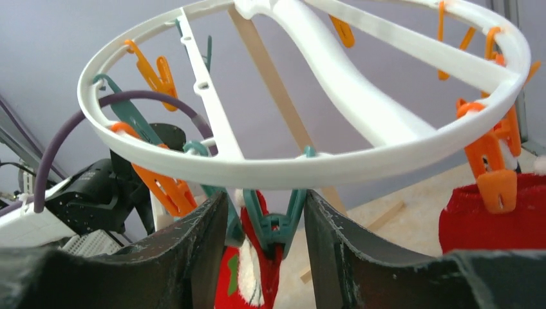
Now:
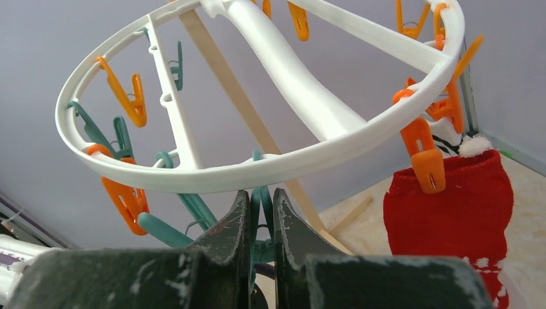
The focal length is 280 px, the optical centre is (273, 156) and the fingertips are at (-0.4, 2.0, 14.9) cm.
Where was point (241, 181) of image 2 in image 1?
[290, 177]
